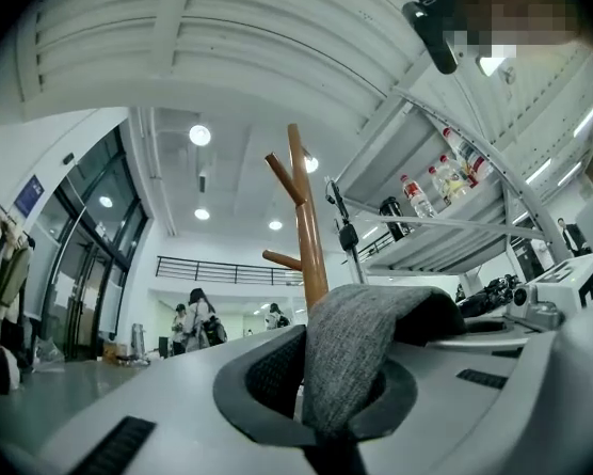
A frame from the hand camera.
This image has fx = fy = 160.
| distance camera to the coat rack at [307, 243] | 0.2 meters |
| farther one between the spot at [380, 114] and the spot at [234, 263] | the spot at [234, 263] |
